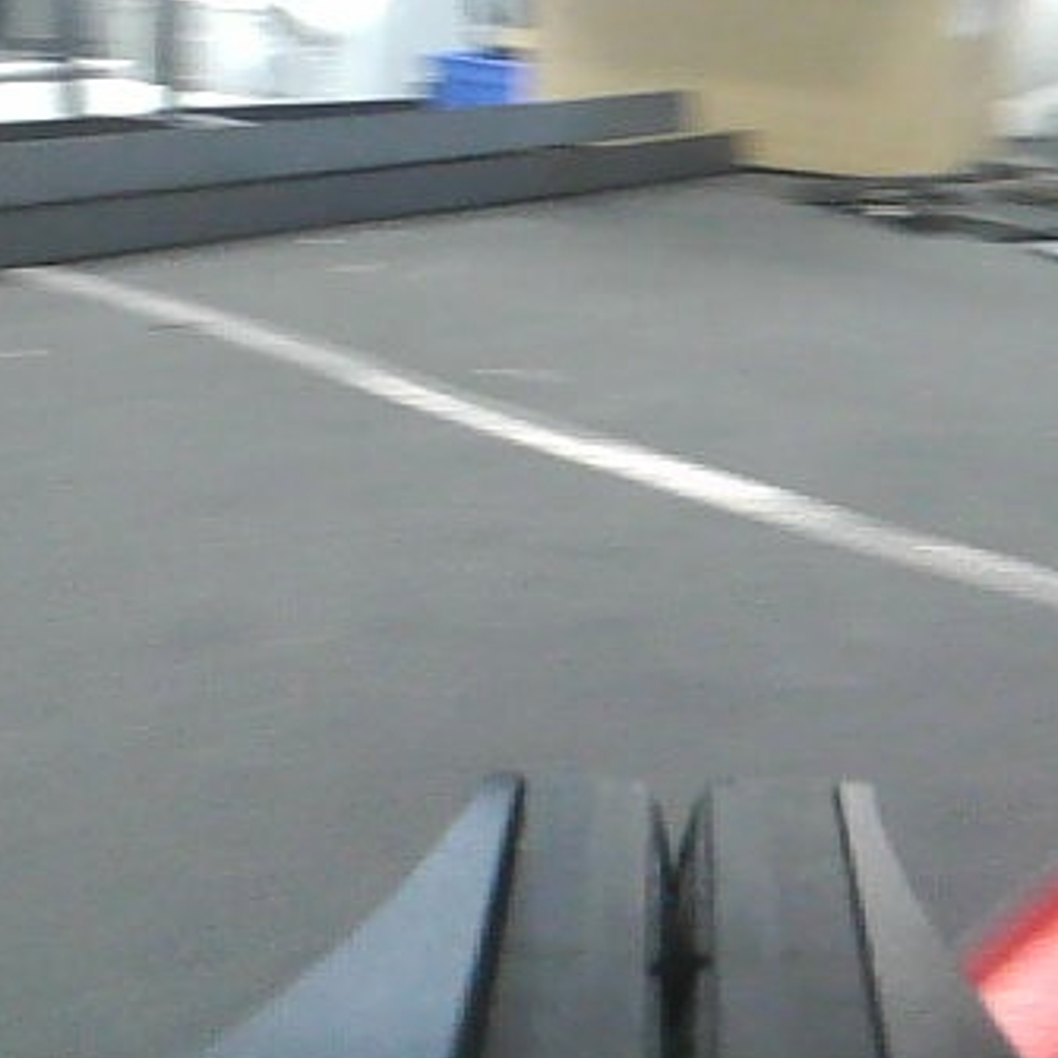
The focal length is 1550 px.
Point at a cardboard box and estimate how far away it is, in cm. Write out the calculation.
Pixel: (829, 36)
Endpoints: (536, 31), (1003, 45)
Apparent span = √((1003 − 536)² + (45 − 31)²) = 467 px
Real span ≈ 44.8 cm
Depth = focal length × real span / apparent span = 1550 × 44.8 / 467 = 148.7 cm
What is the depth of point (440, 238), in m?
1.02
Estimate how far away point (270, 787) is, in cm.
40.4
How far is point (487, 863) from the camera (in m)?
0.11
